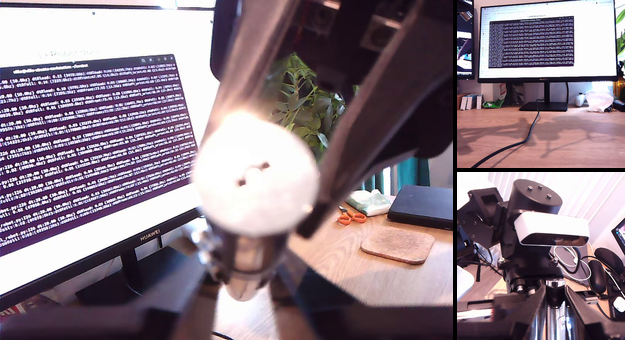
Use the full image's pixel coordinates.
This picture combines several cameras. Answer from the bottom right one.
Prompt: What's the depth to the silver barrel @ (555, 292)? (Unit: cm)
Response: Roughly 11.6 centimetres.

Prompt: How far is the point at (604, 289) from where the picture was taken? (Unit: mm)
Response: Estimated at 619 millimetres.

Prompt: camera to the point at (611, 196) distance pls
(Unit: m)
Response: I'd say 0.767 metres.

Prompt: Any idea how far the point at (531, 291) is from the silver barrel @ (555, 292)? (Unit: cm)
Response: Looks like 5.1 centimetres.

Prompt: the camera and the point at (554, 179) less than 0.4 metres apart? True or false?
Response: False

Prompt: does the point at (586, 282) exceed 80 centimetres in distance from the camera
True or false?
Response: False

